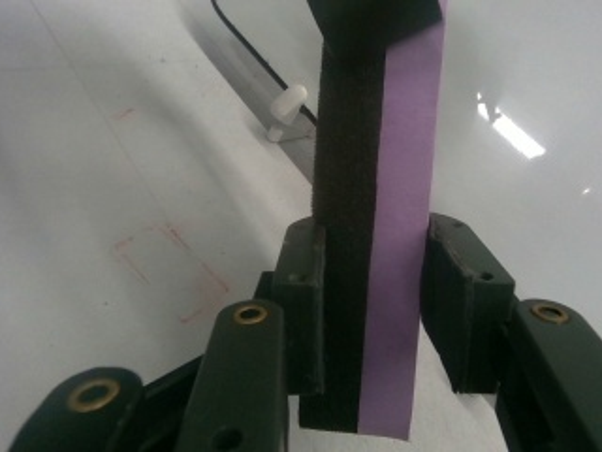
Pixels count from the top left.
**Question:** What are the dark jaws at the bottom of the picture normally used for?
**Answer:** Gripping and holding objects

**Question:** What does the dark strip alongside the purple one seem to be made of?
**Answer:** Black foam or felt

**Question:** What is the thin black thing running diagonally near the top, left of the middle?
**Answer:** It looks like a black cable.

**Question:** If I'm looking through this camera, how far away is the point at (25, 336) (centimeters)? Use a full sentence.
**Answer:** The point at (25, 336) appears at a camera distance of 14.4 centimeters.

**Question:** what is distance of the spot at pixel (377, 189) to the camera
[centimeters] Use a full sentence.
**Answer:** From the viewpoint of this photo, the spot at pixel (377, 189) is 8.8 centimeters away.

